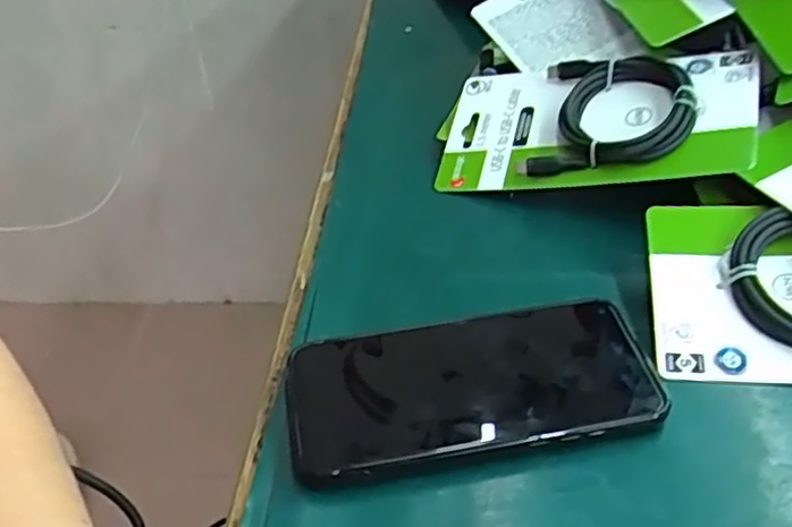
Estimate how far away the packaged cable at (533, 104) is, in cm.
45.3
